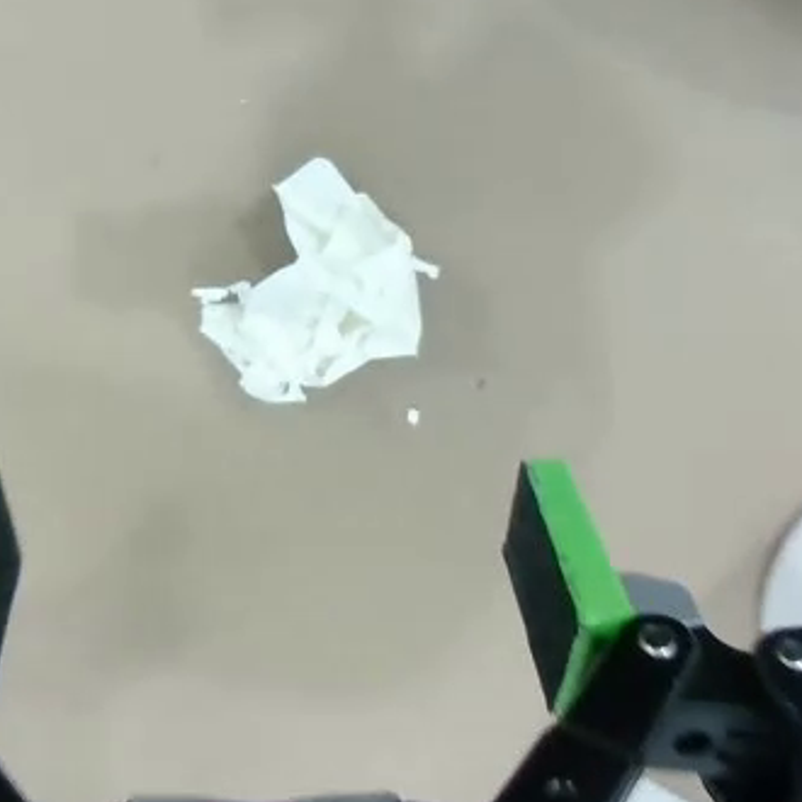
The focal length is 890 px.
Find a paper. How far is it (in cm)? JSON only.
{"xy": [334, 309], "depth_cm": 27.6}
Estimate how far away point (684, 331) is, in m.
0.279
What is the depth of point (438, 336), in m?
0.280
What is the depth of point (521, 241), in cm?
27.2
